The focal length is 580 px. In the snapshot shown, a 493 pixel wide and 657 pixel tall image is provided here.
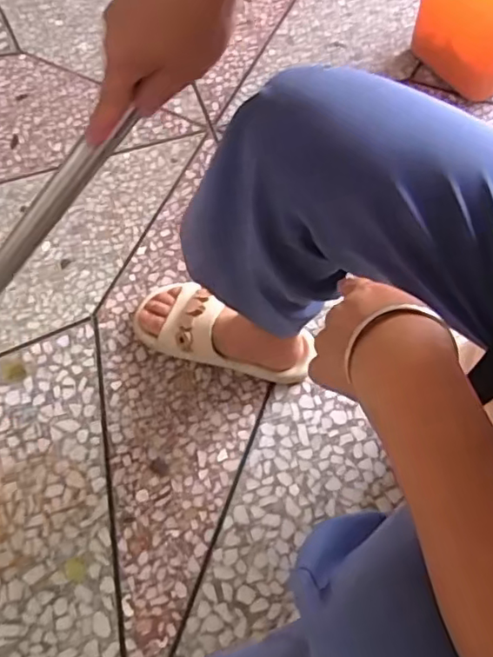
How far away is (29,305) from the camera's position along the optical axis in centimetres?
84.4

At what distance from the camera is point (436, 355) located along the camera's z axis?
0.991 feet

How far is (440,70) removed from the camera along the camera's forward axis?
1011 mm

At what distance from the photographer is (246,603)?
2.317 feet

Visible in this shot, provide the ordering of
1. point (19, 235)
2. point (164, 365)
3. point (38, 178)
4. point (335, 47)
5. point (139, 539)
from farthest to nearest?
point (335, 47), point (38, 178), point (164, 365), point (139, 539), point (19, 235)

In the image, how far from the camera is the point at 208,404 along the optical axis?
0.790 m

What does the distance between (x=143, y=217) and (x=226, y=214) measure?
1.336ft

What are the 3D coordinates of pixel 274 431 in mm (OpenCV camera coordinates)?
(38, 133, 779)

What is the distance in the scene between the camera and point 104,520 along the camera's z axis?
73.7 centimetres

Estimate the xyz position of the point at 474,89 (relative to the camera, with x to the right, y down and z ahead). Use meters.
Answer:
(0.407, -0.426, 0.984)

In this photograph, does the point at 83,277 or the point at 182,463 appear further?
the point at 83,277

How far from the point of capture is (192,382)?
0.801 meters

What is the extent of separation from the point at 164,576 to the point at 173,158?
1.979 ft

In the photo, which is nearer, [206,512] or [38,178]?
[206,512]

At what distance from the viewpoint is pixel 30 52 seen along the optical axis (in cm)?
102.1

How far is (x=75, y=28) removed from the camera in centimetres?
104.3

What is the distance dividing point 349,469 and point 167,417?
0.246 m

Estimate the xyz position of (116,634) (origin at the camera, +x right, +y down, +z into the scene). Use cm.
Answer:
(-14.3, 34.0, 69.8)

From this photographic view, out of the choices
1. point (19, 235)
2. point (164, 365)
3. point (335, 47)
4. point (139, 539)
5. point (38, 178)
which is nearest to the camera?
point (19, 235)

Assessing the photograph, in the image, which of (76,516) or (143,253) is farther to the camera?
(143,253)

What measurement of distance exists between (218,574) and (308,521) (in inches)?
4.78

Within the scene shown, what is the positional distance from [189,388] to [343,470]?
0.744 ft

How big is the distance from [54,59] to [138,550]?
82.2cm
